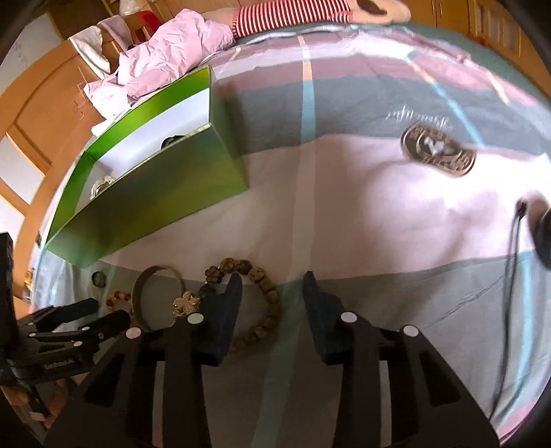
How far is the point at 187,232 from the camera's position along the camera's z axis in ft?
0.59

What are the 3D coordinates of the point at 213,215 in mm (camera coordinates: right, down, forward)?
(-51, -8, 179)

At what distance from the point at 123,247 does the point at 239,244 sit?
0.491 feet

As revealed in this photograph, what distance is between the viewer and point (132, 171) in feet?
0.42

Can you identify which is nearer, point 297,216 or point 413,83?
point 297,216

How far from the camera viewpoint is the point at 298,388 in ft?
0.32

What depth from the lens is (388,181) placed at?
0.476 feet

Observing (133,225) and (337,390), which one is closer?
(337,390)

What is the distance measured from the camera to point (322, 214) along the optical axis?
5.96 inches

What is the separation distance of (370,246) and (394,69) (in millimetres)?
325

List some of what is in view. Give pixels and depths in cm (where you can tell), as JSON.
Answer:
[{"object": "box", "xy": [148, 203], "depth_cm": 15.9}, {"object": "black cable", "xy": [510, 276]}, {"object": "brooch", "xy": [186, 302], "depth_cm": 13.3}, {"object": "brown bead bracelet", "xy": [267, 303]}]

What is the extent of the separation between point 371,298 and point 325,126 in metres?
0.17

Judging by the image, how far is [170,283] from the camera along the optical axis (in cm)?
15.9

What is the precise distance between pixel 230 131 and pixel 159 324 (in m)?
0.19

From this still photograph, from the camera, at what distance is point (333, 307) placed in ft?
0.28

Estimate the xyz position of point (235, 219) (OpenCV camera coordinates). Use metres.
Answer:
(-0.030, -0.005, 0.171)

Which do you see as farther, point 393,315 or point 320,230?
point 320,230

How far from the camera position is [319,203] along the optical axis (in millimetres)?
156
